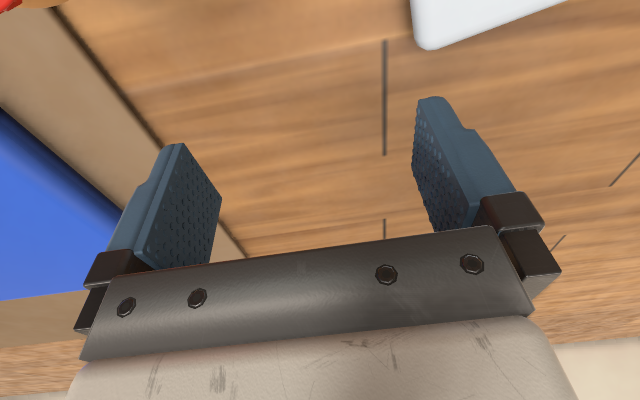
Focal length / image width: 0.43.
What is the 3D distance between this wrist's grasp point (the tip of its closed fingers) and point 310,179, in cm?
23.2

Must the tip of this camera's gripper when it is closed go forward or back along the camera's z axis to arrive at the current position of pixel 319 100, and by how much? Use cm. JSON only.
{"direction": "forward", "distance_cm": 14.8}

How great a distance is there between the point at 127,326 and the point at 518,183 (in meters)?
0.45

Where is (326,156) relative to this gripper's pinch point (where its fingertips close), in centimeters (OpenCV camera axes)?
(1.4, -3.0, 20.4)

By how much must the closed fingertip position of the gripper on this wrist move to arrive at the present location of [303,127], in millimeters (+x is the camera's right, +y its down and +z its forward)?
(-11, -55, 171)

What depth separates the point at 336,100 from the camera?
0.28m

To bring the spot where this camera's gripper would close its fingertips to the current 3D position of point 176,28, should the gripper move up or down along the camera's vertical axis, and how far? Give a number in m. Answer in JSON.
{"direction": "up", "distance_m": 0.112}

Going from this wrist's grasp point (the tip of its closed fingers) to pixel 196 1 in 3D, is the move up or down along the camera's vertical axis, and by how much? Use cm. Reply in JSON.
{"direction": "up", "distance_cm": 12.4}

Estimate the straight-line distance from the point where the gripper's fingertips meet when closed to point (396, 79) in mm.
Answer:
180

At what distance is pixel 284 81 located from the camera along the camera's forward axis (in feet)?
0.86

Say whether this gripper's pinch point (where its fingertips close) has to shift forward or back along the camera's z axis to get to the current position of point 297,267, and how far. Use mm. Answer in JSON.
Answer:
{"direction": "back", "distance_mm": 63}

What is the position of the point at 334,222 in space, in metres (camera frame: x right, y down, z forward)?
(0.022, 0.034, 0.438)

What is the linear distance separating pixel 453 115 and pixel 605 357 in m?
1.69

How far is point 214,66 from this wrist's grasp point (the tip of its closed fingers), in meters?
0.17

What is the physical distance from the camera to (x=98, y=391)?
5.7 cm

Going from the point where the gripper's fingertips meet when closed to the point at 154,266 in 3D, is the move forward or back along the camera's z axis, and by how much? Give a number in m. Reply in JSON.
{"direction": "back", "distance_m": 0.036}

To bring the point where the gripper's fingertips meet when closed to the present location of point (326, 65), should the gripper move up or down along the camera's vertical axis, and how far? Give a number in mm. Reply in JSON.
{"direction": "up", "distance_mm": 97}

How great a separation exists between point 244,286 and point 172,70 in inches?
9.79

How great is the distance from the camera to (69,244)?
1.195 ft

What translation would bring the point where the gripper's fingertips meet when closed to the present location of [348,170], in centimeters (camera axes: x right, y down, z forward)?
(4.1, -1.6, 22.3)
